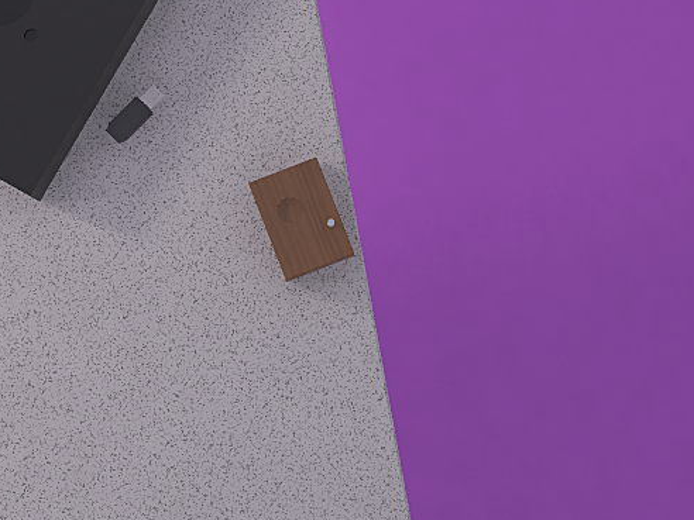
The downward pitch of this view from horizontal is 86 degrees.
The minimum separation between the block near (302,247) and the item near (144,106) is 9.0 cm.
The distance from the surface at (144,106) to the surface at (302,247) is 15.7 cm.
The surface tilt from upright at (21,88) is 90 degrees.
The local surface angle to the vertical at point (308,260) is 89 degrees.
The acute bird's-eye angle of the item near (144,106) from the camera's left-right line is 46 degrees.
